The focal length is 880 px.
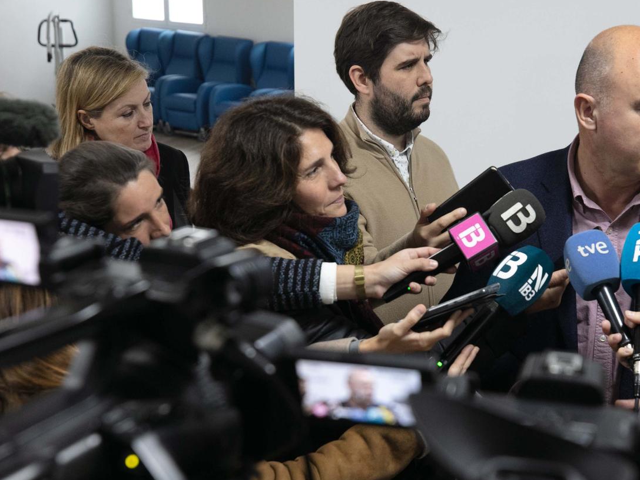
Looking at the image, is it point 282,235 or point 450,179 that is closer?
point 282,235

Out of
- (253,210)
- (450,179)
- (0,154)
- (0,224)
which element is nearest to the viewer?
(0,224)

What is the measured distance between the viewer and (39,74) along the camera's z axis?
12135 mm

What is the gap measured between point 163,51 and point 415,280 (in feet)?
33.7

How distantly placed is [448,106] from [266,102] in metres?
1.13

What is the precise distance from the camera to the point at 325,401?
71 centimetres

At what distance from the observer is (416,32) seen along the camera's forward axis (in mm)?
2590

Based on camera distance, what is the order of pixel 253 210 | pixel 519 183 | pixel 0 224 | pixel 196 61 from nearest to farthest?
pixel 0 224
pixel 253 210
pixel 519 183
pixel 196 61

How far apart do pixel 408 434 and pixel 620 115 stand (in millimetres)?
855

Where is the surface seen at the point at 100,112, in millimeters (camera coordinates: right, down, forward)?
(-571, -334, 2410)

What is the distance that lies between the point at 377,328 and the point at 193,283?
1164 mm

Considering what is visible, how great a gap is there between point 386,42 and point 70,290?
6.62 feet

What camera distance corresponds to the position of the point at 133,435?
2.00 feet

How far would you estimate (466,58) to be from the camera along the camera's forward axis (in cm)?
275

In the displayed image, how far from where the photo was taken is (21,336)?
1.92ft

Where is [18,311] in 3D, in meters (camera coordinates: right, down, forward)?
(-0.40, 0.10, 1.22)

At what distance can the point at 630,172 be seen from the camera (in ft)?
6.08

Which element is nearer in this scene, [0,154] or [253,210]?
[0,154]

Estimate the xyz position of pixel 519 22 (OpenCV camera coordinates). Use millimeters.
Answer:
(607, -665, 2661)

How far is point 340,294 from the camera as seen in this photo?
1610mm

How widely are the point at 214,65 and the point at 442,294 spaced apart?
8966 mm

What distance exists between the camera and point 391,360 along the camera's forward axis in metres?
0.66
